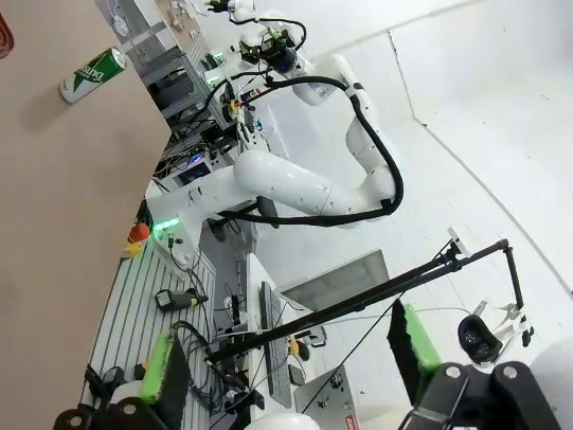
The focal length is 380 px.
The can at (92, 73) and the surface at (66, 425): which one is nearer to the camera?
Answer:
the surface at (66, 425)
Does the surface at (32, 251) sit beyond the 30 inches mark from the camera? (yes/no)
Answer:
no
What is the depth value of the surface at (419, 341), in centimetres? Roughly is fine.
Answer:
13 centimetres
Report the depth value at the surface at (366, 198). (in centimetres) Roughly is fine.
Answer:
99 centimetres
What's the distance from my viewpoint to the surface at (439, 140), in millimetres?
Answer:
3704 millimetres
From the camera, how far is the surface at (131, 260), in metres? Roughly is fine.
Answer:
0.89 metres
